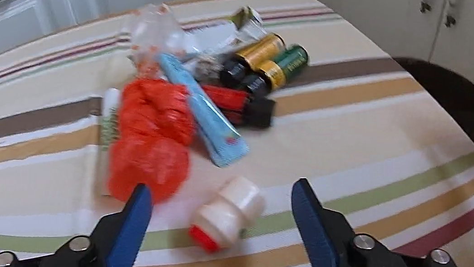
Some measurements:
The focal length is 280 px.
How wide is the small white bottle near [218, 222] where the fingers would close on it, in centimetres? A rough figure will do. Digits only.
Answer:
2
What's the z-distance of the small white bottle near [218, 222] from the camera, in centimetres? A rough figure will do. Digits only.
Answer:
12
